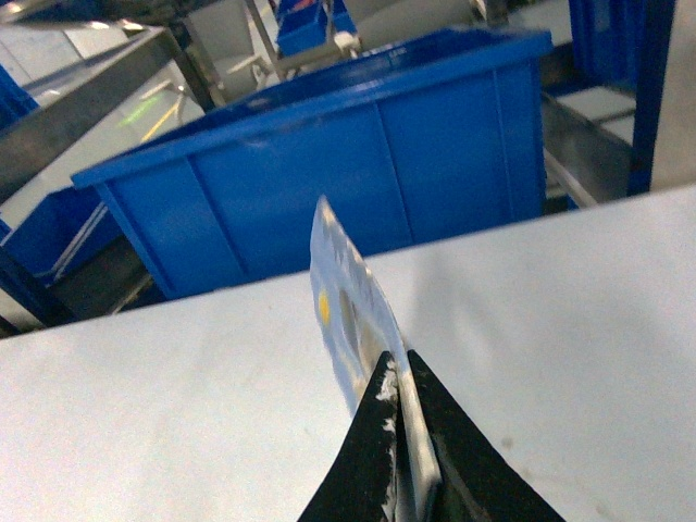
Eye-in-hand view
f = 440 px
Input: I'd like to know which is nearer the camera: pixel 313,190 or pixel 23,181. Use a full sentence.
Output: In this photo, of pixel 313,190 and pixel 23,181, the one closer to the camera is pixel 313,190.
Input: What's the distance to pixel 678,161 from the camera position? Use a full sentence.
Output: Pixel 678,161 lies at roughly 31.0cm from the camera.
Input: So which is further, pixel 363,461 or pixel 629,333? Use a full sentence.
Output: Measured from the camera, the farther of pixel 363,461 and pixel 629,333 is pixel 629,333.
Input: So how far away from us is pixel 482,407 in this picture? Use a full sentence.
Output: The camera sees pixel 482,407 at a depth of 24.8cm.
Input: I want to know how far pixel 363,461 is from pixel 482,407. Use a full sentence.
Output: From pixel 363,461 to pixel 482,407 it is 19.9cm.
